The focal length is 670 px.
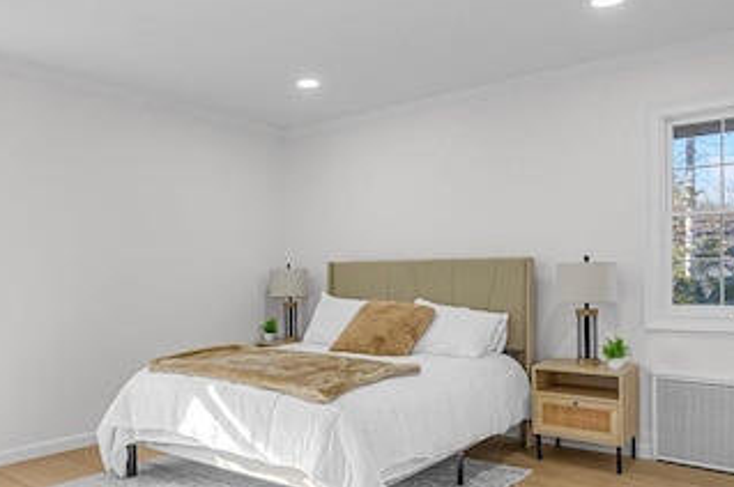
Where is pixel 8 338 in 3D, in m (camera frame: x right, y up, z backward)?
(-2.32, -0.62, -4.02)

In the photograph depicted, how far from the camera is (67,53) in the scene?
4.04 m

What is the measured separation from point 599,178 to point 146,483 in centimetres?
351

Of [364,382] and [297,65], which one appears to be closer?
[364,382]

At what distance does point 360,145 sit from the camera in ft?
19.0

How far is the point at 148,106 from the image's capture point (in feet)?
16.4

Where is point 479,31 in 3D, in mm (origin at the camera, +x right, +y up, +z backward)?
(622, 1217, -4021)

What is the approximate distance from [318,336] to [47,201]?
222 cm

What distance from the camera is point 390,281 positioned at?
5.43 m

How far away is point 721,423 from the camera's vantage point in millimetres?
4215

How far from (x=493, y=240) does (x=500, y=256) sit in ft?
0.44

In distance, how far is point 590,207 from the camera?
4771mm

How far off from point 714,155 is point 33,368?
4576 mm

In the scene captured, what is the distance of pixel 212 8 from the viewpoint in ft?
11.5

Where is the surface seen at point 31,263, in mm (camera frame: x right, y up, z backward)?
(-2232, -130, -4168)

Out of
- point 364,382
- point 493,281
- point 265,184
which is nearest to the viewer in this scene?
point 364,382

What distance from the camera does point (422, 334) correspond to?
4717mm

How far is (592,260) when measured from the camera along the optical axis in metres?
4.73

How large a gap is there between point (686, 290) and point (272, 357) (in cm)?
267

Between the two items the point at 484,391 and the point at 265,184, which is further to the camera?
the point at 265,184

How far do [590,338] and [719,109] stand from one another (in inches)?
63.5

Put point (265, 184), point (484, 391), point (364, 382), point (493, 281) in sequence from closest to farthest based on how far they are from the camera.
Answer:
1. point (364, 382)
2. point (484, 391)
3. point (493, 281)
4. point (265, 184)

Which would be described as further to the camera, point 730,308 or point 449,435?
point 730,308
